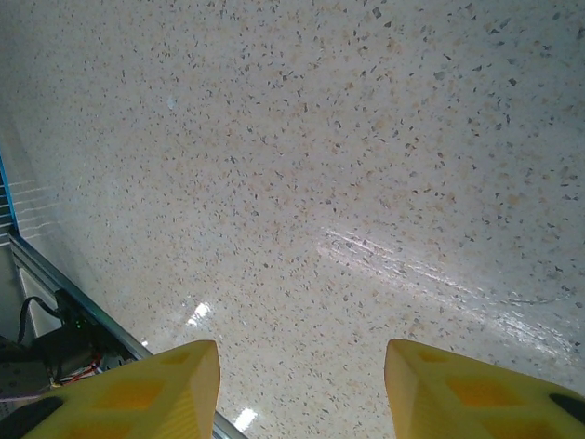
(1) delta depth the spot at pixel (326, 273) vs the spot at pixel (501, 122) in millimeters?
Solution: 77 mm
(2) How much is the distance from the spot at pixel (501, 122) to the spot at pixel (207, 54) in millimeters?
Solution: 175 mm
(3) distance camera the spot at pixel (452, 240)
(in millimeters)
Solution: 165 mm
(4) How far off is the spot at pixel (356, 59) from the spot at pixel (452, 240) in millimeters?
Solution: 95 mm
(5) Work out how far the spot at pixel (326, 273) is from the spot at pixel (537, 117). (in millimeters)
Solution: 130 mm
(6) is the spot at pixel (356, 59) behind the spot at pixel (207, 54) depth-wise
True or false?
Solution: False
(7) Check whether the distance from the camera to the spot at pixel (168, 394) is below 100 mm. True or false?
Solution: True
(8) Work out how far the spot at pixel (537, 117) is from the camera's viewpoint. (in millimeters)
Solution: 133 mm
